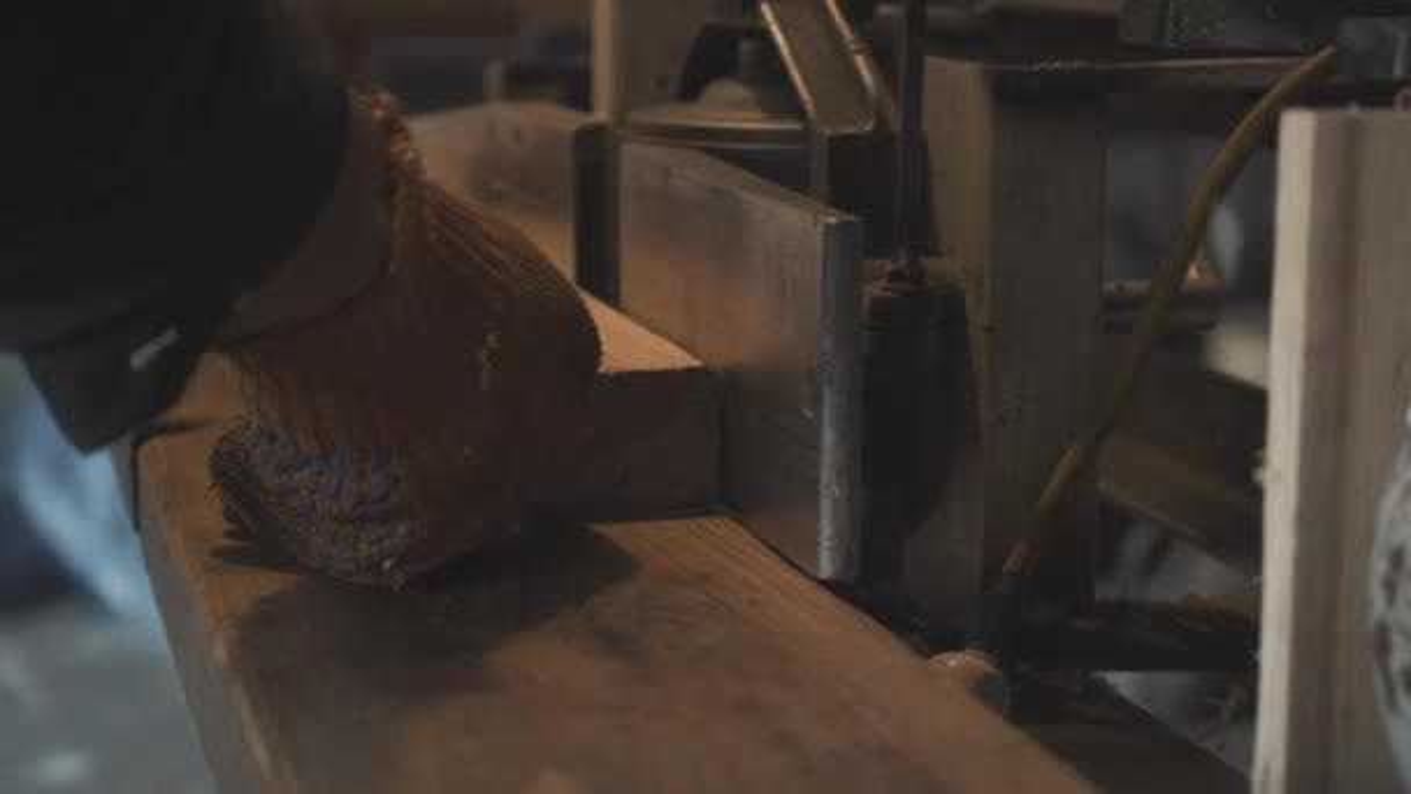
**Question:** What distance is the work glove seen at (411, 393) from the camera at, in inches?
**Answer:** 36.6 in

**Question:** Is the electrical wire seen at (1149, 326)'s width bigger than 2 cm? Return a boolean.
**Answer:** false

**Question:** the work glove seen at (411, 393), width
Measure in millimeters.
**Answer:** 97 mm

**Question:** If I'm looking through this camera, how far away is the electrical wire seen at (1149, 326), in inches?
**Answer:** 39.3 in

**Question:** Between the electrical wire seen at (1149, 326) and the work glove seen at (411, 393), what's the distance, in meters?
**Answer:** 0.257 m

